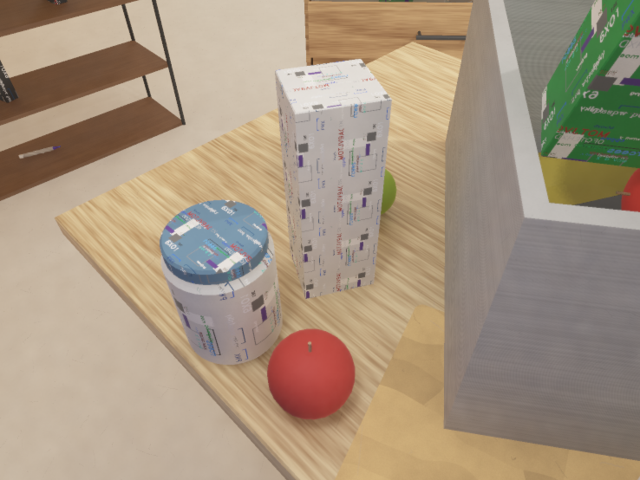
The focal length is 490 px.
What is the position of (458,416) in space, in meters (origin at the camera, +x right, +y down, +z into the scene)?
(0.102, 0.130, 0.356)

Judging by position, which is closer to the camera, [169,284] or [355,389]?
[169,284]

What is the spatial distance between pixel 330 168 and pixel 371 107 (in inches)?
2.14

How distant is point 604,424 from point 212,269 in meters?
0.287

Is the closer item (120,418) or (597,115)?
(597,115)

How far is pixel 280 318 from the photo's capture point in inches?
16.78

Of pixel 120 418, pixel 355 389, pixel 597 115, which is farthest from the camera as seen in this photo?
pixel 120 418

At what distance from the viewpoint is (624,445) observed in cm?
34.2

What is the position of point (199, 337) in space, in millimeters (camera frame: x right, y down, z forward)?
(-96, 78, 388)

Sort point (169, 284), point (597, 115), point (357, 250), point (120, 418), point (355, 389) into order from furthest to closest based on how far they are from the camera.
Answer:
point (120, 418)
point (357, 250)
point (355, 389)
point (169, 284)
point (597, 115)

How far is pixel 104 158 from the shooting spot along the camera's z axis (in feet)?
5.815

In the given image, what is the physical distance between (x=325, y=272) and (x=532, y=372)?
0.656 feet

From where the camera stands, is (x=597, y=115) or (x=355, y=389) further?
(x=355, y=389)

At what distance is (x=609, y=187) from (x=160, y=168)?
1.750 ft

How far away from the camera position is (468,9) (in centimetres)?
116.4

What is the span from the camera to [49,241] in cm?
147.3

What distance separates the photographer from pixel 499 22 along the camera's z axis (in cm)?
37.8

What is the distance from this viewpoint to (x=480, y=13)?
450 mm

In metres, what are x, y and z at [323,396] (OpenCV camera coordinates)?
(0.003, 0.111, 0.343)

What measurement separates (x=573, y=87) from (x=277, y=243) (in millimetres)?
312

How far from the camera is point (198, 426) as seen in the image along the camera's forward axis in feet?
3.466

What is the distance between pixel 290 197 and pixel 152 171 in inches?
10.52

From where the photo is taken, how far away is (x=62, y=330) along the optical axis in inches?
48.88
